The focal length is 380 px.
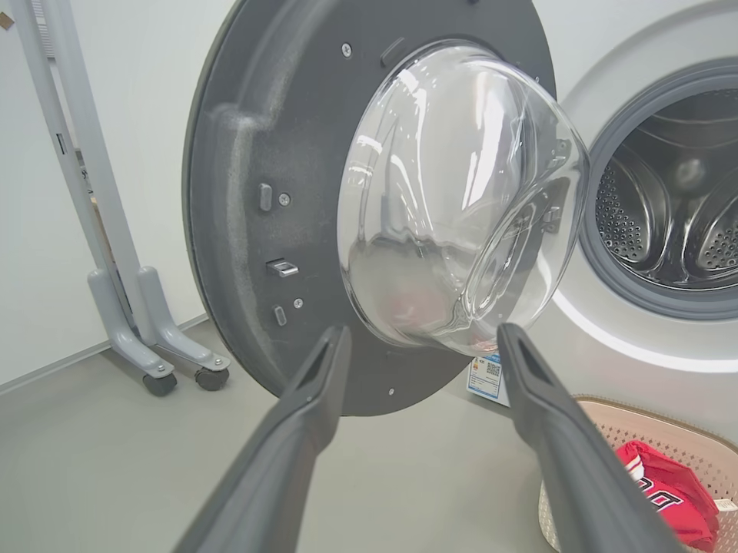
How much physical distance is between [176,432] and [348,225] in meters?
0.474

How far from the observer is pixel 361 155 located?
0.258 meters

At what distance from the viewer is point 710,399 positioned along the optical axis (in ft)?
1.507

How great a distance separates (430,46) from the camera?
26.8 centimetres

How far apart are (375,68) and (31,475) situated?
63.0 centimetres

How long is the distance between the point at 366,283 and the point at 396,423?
1.272ft

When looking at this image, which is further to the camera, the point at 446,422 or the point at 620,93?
the point at 446,422

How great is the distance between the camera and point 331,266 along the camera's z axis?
275 mm

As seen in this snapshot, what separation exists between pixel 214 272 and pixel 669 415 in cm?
64.7

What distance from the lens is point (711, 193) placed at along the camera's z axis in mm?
625

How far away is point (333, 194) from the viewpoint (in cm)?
25.9

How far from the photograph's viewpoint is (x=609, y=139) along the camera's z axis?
0.452 metres

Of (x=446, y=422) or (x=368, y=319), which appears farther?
(x=446, y=422)

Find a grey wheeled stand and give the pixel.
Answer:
(109,254)

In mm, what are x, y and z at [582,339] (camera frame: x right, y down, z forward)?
(332, 97, 540)

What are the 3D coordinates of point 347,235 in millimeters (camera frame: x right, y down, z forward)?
(-14, -29, 273)

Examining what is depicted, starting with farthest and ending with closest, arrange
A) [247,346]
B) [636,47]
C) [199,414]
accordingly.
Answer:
1. [199,414]
2. [636,47]
3. [247,346]

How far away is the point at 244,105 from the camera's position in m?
0.211
